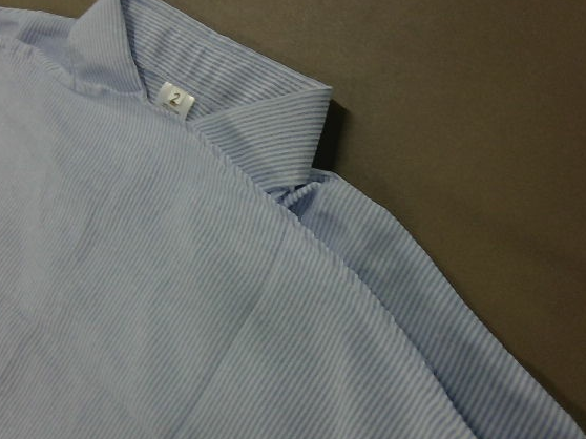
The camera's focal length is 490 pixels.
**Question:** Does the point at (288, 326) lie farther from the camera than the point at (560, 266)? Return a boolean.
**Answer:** True

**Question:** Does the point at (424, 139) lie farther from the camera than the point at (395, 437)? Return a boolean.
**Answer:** True

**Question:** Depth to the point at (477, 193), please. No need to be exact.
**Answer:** 0.20 m

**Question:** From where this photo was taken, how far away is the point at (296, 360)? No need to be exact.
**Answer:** 0.21 m

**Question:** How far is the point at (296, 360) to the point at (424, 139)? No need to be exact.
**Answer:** 0.11 m

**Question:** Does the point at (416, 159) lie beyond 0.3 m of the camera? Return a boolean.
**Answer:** False

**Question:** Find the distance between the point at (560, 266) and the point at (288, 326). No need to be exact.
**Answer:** 0.11 m

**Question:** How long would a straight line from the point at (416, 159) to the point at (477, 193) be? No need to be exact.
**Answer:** 0.03 m

